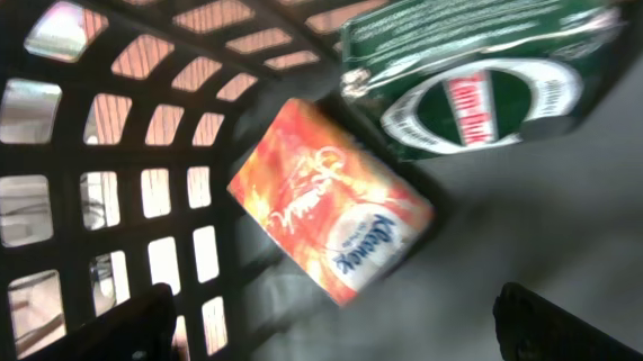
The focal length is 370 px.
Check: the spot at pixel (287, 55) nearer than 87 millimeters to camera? no
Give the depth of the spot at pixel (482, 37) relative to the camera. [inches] 3.3 inches
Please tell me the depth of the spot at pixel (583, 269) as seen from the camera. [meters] 0.134 meters
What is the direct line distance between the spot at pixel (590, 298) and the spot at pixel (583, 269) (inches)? 0.5 inches
